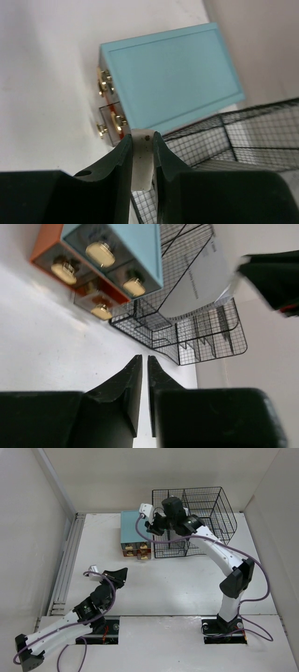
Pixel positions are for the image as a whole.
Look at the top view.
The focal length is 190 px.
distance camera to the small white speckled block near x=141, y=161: 5.7 inches
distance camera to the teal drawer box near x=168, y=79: 12.2 inches
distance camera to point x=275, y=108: 14.0 inches
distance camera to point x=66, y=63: 15.9 inches
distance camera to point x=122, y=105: 11.0 inches
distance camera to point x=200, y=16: 21.0 inches
